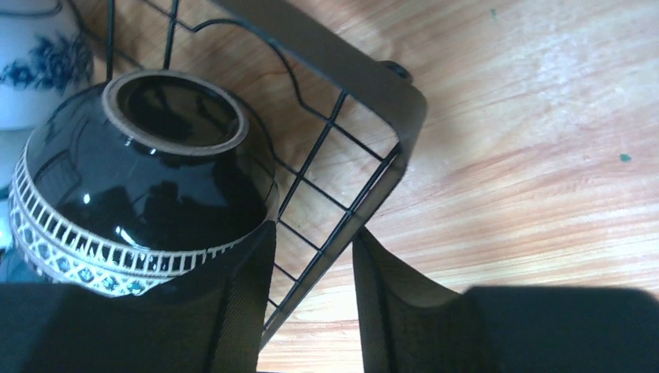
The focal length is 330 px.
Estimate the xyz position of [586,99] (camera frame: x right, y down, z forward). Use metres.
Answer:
(0.105, -0.035, 0.134)

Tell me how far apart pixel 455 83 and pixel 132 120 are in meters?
0.133

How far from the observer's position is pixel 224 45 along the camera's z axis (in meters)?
0.183

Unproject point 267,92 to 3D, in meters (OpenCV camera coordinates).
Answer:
(-0.033, -0.052, 0.188)

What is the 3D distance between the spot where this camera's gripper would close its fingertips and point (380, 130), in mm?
64

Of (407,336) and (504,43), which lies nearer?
(407,336)

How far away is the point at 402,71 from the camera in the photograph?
0.154 meters

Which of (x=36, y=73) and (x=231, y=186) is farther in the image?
(x=36, y=73)

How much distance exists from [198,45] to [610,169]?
21.3 centimetres

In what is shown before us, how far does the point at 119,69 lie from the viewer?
219 mm

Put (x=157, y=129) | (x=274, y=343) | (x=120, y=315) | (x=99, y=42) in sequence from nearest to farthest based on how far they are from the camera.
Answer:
1. (x=120, y=315)
2. (x=157, y=129)
3. (x=99, y=42)
4. (x=274, y=343)

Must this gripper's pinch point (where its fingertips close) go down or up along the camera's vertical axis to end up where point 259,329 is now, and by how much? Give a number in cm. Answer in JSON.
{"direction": "down", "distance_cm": 2.9}

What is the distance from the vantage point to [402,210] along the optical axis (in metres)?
0.192

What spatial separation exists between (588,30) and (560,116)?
3.3cm

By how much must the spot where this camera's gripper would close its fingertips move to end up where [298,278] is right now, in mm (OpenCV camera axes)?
(-15, 51, 104)

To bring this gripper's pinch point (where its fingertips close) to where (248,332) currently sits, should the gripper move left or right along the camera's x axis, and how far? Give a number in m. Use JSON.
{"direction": "left", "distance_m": 0.017}

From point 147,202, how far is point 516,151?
0.155 metres

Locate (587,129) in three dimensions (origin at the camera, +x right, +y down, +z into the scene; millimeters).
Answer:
(110, -23, 139)

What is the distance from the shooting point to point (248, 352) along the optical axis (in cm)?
9.8

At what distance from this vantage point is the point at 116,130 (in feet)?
0.369

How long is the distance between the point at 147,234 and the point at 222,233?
2.6 cm

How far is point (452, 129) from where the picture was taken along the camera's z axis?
16.0cm

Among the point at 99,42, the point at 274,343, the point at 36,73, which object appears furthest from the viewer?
the point at 274,343

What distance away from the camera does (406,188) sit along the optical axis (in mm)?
184

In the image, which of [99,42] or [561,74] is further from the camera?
[99,42]

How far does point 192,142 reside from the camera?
124 mm

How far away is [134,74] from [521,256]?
8.05 inches
